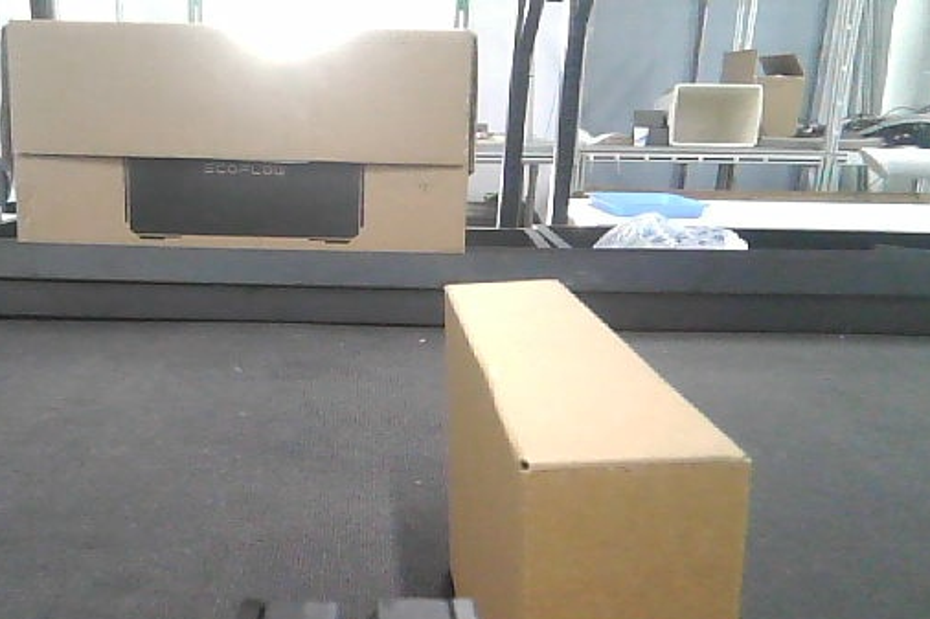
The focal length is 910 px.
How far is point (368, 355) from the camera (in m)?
0.836
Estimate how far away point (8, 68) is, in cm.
90.4
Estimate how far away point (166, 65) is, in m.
0.902
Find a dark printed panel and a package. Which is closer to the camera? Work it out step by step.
Dark printed panel: pixel (245, 199), depth ≈ 93.8 cm
Package: pixel (590, 535), depth ≈ 21.7 cm
Compare the depths: 21.7 < 93.8
Answer: package
